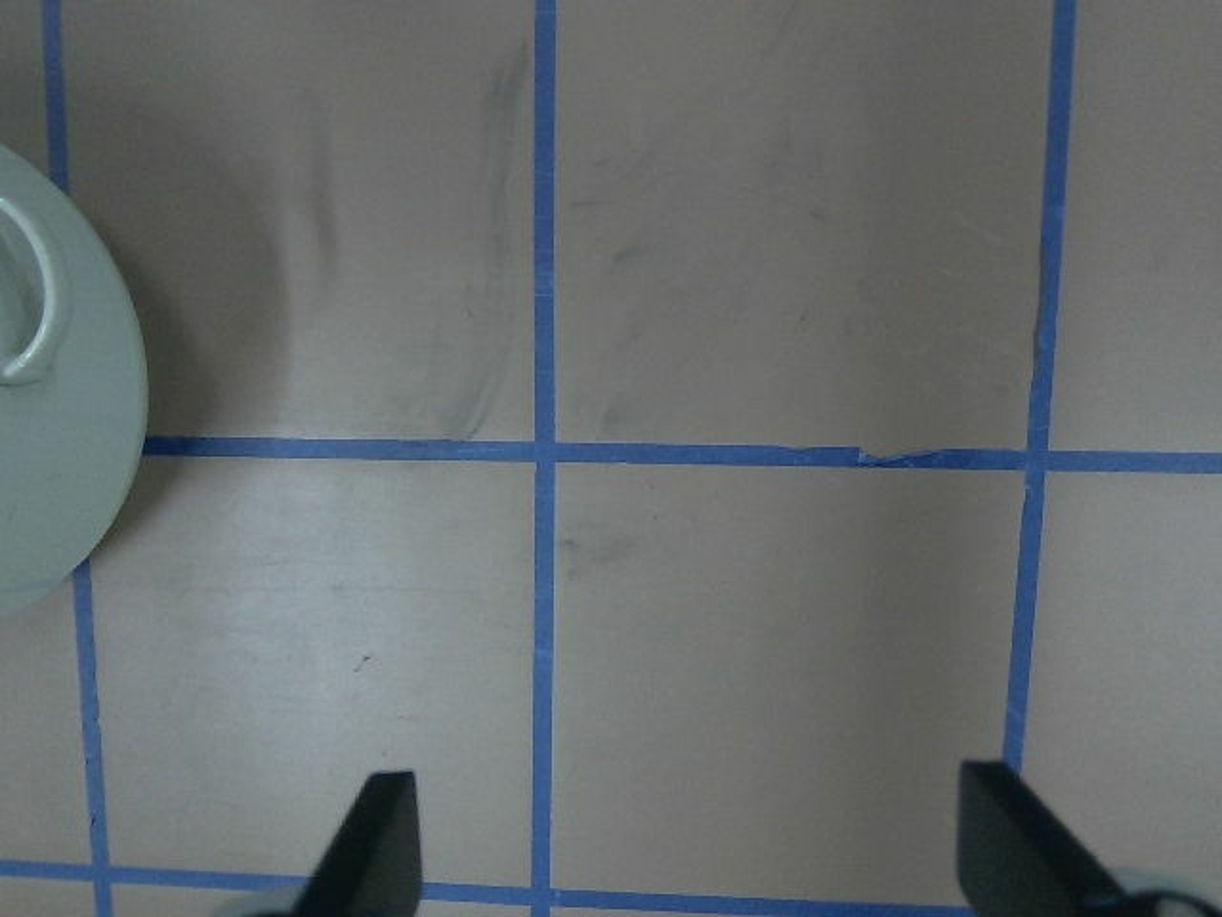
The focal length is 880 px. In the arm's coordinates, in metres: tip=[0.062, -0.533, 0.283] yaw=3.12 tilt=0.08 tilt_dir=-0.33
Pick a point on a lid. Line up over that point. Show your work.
Lid: at (73, 386)
Going straight down, the gripper lands at: (685, 537)
Gap right in the picture ≈ -0.258 m
Gap up in the picture ≈ 0.078 m
Picture right, in the arm's axes = (cos(yaw), sin(yaw)) = (cos(3.12), sin(3.12)) = (-1.000, 0.022)
Picture up, in the arm's axes = (-sin(yaw), cos(yaw)) = (-0.022, -1.000)
Move = gap right × picture right + gap up × picture up = -0.258 × (-1.000, 0.022) + 0.078 × (-0.022, -1.000) = (0.256, -0.084) m
Target = tip + move = (0.062, -0.533) + (0.256, -0.084) = (0.318, -0.617) m
Distance to move = √(0.256² + (-0.084)²) = 0.269 m
Lined up before moving (within 0.02 m)? 0.269 ≥ 0.02, so no
